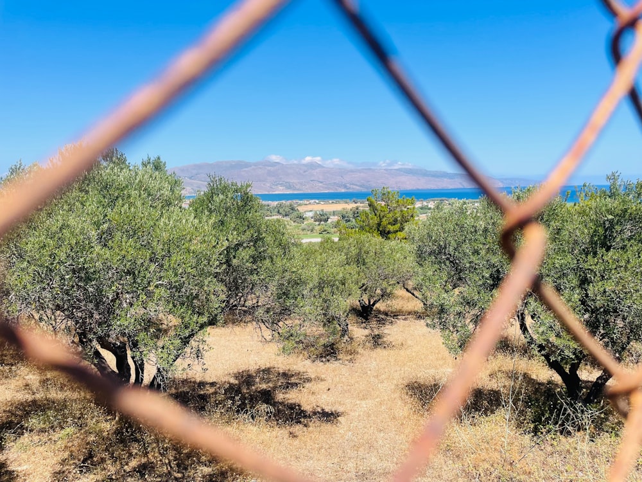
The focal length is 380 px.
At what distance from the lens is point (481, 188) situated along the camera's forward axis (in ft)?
2.41

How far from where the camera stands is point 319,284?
1512 centimetres

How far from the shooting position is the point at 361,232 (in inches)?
1118

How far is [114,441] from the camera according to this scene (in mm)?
9281

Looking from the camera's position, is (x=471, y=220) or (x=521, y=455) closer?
(x=521, y=455)

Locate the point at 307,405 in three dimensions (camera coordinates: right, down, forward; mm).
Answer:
(-428, 5336, 12492)

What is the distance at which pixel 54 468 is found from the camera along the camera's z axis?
835 centimetres

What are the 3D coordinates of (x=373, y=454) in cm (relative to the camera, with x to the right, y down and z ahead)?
(128, 521, 937)

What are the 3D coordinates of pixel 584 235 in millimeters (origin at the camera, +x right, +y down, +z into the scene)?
(6423, -133, 9359)

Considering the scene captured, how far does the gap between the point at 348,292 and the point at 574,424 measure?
8.57m

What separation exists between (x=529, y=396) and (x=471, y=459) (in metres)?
5.11

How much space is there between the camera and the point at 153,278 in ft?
24.5

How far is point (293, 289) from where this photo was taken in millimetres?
11852

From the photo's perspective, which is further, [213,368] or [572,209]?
[213,368]

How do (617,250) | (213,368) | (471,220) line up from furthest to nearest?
(213,368), (471,220), (617,250)

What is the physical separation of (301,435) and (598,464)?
23.0 feet

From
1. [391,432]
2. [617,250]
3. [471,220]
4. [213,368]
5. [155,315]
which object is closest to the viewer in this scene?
[155,315]

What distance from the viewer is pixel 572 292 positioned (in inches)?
347

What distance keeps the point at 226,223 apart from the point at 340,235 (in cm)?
1482

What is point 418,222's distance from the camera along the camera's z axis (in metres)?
21.1

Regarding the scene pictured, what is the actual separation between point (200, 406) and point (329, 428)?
158 inches

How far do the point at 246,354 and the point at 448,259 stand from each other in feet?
31.1
